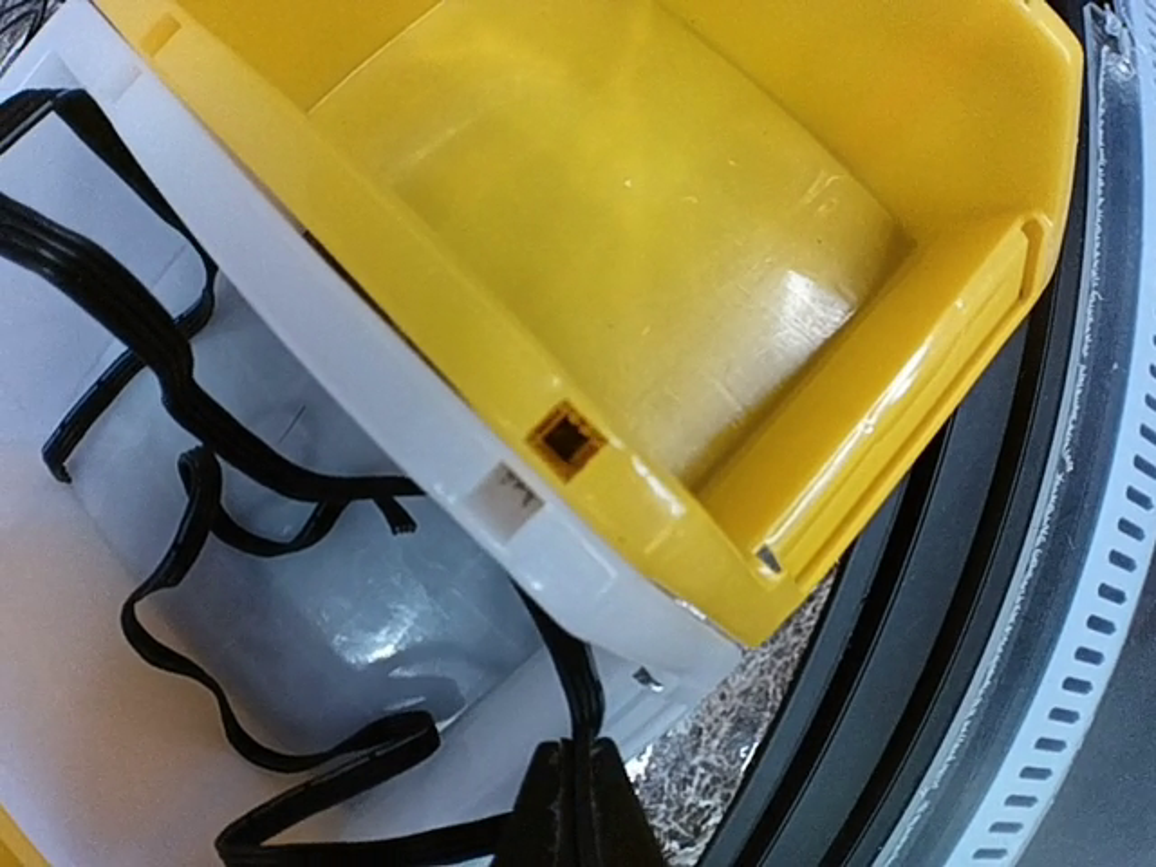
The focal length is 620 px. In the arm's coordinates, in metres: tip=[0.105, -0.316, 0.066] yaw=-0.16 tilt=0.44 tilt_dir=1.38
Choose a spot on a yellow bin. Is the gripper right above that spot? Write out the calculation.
Yellow bin: at (712, 248)
Going straight down, the gripper lands at: (575, 723)
Error right in the picture ≈ 0.036 m
Error up in the picture ≈ 0.100 m
Picture right, in the arm's axes = (cos(yaw), sin(yaw)) = (cos(-0.16), sin(-0.16)) = (0.987, -0.159)
Picture up, in the arm's axes = (-sin(yaw), cos(yaw)) = (0.159, 0.987)
Move = error right × picture right + error up × picture up = 0.036 × (0.987, -0.159) + 0.100 × (0.159, 0.987) = (0.051, 0.093) m
Goal = tip + move = (0.105, -0.316) + (0.051, 0.093) = (0.156, -0.223) m
Distance to move = √(0.051² + 0.093²) = 0.106 m
Lined up (within 0.02 m)? 0.106 ≥ 0.02, so no
